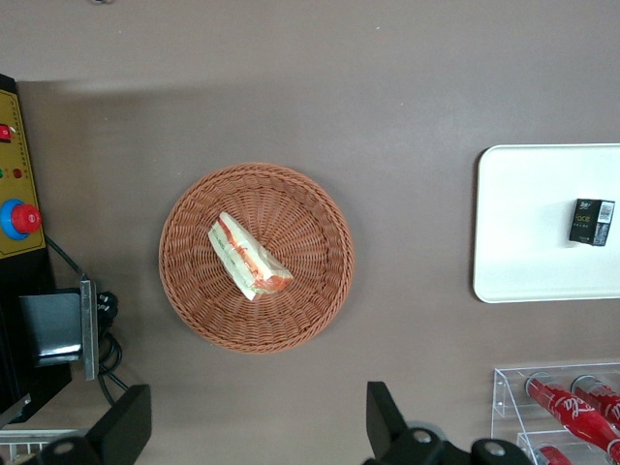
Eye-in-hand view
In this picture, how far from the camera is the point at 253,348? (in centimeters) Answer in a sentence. The point at 253,348 appears at a camera distance of 58.6 centimeters.
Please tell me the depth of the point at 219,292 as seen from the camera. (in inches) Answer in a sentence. Relative to the camera, the point at 219,292 sits at a depth of 24.0 inches.
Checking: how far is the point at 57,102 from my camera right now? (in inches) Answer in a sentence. The distance between the lens and the point at 57,102 is 22.4 inches.
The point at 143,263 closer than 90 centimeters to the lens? Yep.
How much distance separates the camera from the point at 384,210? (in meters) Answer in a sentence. In camera coordinates, the point at 384,210 has a depth of 0.619 meters.
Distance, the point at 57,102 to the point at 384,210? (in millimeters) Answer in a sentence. The point at 57,102 and the point at 384,210 are 535 millimeters apart.
